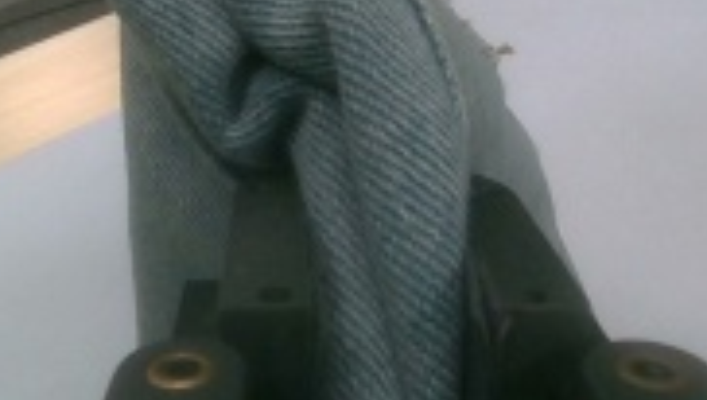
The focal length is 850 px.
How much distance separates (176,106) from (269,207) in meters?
0.020

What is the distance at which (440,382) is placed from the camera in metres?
0.088

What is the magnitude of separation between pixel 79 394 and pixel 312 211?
0.240 m

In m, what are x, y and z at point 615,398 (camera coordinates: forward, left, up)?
(0.070, -0.021, -0.016)

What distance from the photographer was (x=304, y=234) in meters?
0.090

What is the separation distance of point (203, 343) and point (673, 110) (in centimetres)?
40.9

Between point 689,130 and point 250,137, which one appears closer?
point 250,137

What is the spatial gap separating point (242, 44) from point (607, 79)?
0.389 m

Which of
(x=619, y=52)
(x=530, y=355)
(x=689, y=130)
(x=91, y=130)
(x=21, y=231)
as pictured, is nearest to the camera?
(x=530, y=355)

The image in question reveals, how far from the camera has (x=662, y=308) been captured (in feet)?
1.154

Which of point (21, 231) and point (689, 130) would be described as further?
point (689, 130)

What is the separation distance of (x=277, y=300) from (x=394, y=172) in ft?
0.065

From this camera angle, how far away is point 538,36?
47.4 cm

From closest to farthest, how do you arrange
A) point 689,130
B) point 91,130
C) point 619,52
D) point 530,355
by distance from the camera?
point 530,355
point 91,130
point 689,130
point 619,52

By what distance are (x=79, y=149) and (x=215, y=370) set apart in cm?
34.1

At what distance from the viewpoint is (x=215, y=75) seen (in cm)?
9.6

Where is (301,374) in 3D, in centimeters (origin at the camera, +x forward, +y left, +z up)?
(7.8, 0.5, -1.6)

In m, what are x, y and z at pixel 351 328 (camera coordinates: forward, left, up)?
(0.090, 0.000, -0.014)

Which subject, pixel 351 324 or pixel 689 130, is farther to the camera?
pixel 689 130

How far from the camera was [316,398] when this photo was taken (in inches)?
3.22

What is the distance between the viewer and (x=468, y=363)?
87mm

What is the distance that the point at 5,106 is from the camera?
0.433 meters

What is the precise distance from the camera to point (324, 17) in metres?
0.091
